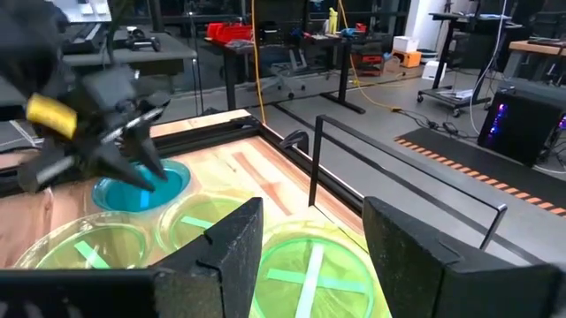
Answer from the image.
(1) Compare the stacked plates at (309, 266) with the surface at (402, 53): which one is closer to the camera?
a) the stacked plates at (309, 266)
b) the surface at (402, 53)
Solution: a
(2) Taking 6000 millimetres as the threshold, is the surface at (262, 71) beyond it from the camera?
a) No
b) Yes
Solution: a
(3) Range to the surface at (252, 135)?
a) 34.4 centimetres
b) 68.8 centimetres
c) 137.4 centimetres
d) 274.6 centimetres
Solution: b
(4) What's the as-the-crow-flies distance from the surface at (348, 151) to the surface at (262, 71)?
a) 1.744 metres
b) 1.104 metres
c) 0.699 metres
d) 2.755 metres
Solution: a
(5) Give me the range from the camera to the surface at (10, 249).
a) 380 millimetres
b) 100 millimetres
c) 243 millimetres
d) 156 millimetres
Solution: a
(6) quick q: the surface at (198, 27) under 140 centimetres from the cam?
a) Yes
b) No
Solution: b
